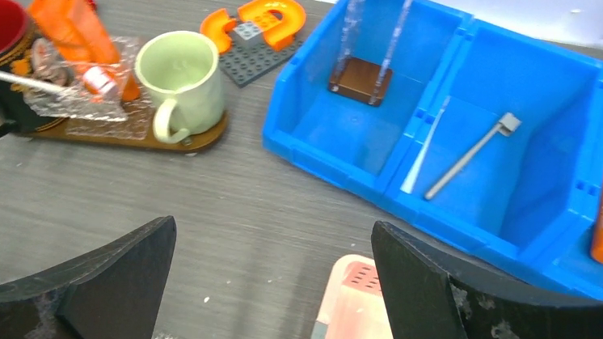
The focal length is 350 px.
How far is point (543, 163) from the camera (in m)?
0.386
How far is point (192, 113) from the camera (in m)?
0.388
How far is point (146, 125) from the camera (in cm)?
43.9
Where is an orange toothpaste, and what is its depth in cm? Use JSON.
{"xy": [600, 252], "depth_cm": 37.5}
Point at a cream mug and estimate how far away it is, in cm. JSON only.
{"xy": [176, 61], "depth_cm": 41.4}
